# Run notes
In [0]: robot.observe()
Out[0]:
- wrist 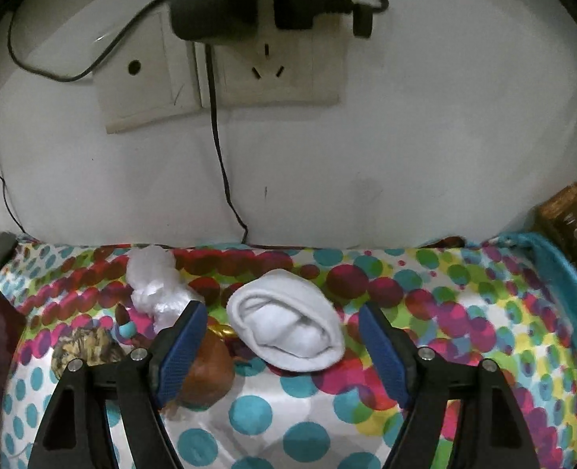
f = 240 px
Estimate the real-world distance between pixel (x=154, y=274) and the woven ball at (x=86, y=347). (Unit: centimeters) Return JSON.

{"value_cm": 6.9}

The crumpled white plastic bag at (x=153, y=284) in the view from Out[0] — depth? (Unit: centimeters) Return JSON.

{"value_cm": 13.6}

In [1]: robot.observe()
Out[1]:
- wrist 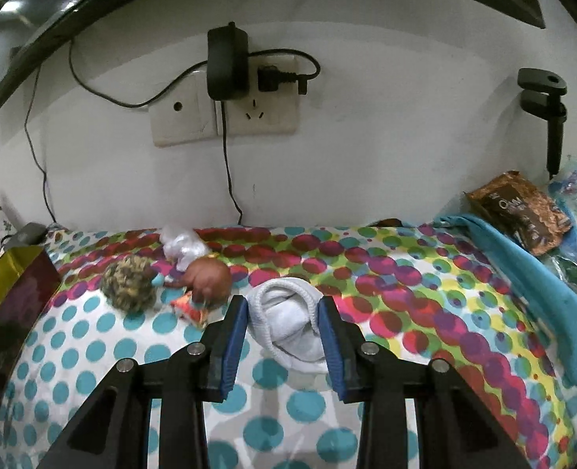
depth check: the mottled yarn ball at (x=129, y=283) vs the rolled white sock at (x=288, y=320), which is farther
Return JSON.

{"value": "mottled yarn ball"}

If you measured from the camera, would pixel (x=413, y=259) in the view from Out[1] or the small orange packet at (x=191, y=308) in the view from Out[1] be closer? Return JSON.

{"value": "small orange packet at (x=191, y=308) in the view from Out[1]"}

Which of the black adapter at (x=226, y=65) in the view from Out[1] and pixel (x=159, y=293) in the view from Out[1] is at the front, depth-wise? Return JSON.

{"value": "black adapter at (x=226, y=65) in the view from Out[1]"}

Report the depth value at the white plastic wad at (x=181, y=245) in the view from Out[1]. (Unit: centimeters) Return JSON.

{"value_cm": 22.9}

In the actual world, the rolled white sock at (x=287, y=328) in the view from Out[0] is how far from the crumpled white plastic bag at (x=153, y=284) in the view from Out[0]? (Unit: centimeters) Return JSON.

{"value_cm": 9.0}

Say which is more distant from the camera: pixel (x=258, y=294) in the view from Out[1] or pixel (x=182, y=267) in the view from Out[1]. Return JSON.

{"value": "pixel (x=182, y=267) in the view from Out[1]"}

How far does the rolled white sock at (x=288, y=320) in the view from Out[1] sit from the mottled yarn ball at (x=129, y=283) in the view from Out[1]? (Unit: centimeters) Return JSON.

{"value_cm": 13.5}

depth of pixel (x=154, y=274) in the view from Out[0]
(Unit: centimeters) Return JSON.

{"value_cm": 14.2}

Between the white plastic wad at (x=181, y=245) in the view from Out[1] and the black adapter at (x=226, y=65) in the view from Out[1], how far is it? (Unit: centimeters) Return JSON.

{"value_cm": 17.5}

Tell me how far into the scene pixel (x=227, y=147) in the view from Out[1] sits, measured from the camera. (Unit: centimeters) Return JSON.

{"value_cm": 25.3}

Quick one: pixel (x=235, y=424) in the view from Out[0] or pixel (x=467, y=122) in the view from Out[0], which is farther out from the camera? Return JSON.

{"value": "pixel (x=467, y=122) in the view from Out[0]"}

